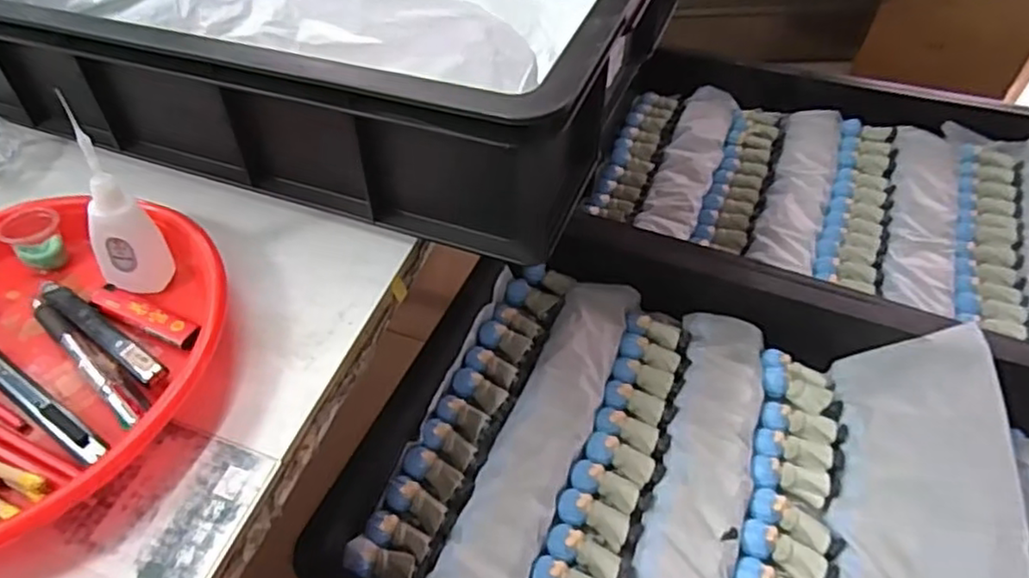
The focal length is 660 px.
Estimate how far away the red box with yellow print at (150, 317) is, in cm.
41.0
